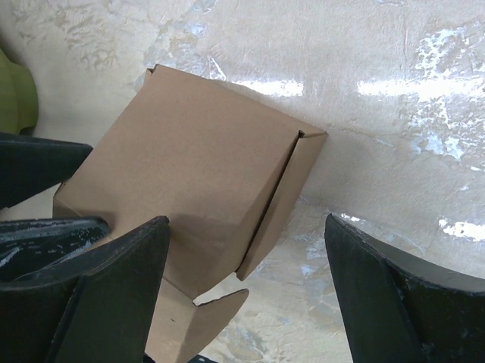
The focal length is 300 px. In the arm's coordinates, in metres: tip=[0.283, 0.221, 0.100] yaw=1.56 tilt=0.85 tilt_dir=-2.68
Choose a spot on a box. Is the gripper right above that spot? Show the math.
Box: at (195, 154)
Spot straight below the gripper: (249, 220)
Error right in the picture ~ -0.031 m
Error up in the picture ~ 0.033 m
Picture right, in the arm's axes = (cos(yaw), sin(yaw)) = (cos(1.56), sin(1.56)) = (0.011, 1.000)
Picture up, in the arm's axes = (-sin(yaw), cos(yaw)) = (-1.000, 0.011)
Move = error right * picture right + error up * picture up = -0.031 * (0.011, 1.000) + 0.033 * (-1.000, 0.011) = (-0.033, -0.031) m
New position = tip + move = (0.283, 0.221) + (-0.033, -0.031) = (0.250, 0.190) m
Distance to move = sqrt((-0.033)**2 + (-0.031)**2) = 0.045 m
Lined up (within 0.02 m)? 0.045 >= 0.02, so no
